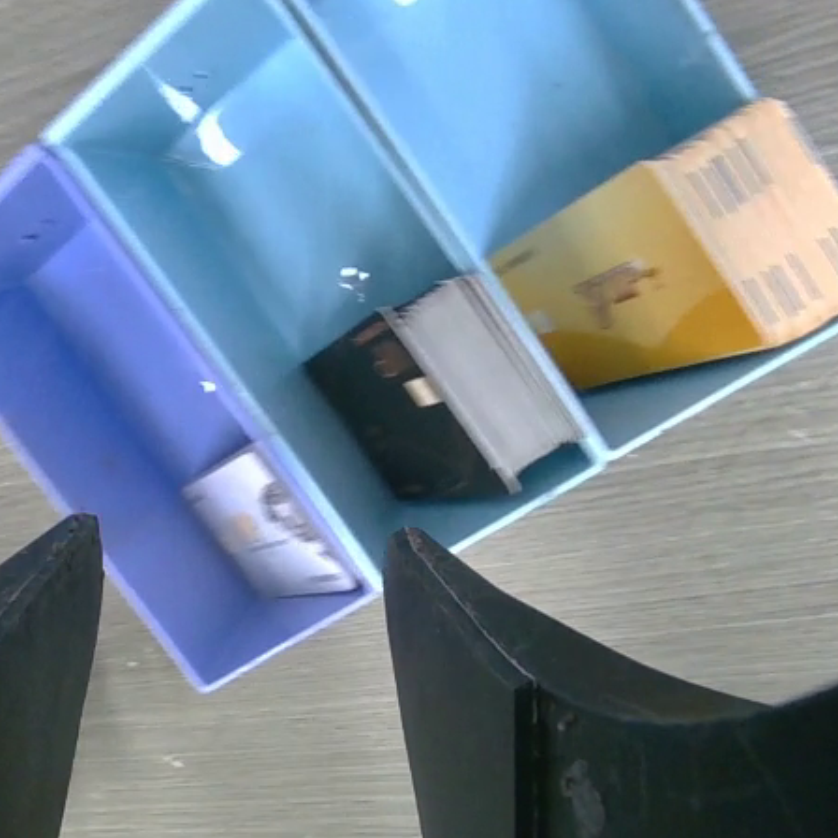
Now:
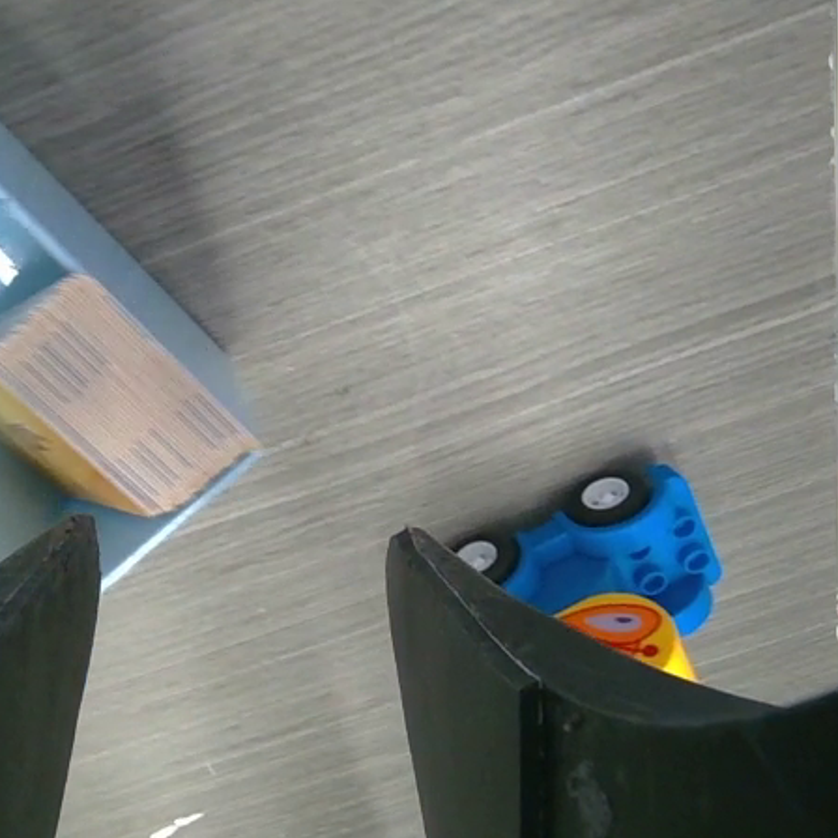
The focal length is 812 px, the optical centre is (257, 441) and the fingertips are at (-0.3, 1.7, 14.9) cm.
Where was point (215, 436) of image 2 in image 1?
out of view
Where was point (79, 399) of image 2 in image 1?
[731, 215]
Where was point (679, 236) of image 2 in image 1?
out of view
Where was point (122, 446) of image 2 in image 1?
[755, 267]
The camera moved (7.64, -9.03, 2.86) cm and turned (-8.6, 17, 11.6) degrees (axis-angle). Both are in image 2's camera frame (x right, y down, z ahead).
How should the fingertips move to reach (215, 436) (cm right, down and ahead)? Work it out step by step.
Match in image 1: out of view, so can't triangulate
Estimated depth: about 18.0 cm
Right of the camera = (x - centre x) * depth / focal length = (215 - 257) * 18.0 / 812 = -0.9 cm
Down from the camera = (y - centre y) * depth / focal length = (436 - 441) * 18.0 / 812 = -0.1 cm
Offset = (right, down, depth) - fingertips = (-0.9, -0.1, 18.0) - (-0.3, 1.7, 14.9) = (-0.6, -1.8, 3.1) cm
Between the fingers? no
